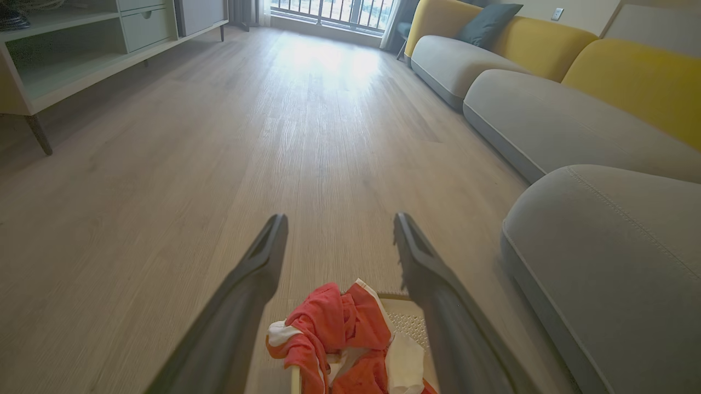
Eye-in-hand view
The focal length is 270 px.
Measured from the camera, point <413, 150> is 1.3 m away.
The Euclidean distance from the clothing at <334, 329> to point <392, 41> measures 3.6 m.
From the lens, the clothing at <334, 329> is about 0.4 m away.
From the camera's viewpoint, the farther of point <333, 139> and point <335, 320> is point <333, 139>.
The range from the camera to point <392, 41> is 3.3 m.
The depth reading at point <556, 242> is 0.6 m.
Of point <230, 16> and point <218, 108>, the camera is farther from point <230, 16>.
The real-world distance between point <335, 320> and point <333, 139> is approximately 0.9 m.
